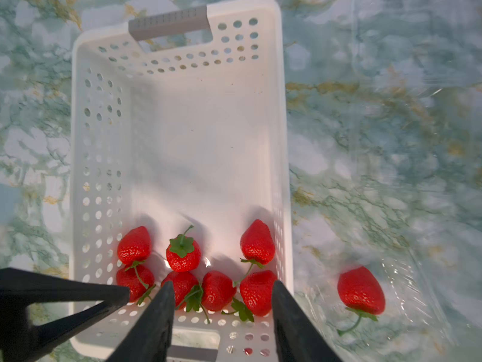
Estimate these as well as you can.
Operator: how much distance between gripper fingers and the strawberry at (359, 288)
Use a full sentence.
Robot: The straight-line distance between the gripper tips and the strawberry at (359, 288) is 18.3 cm.
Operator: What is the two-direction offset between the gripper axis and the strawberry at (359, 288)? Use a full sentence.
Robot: The sideways and vertical offset from the gripper's axis to the strawberry at (359, 288) is 14.1 cm right and 9.3 cm down.
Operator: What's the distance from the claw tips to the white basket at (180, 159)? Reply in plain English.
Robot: Straight-line range from the fingertips to the white basket: 19.6 cm.
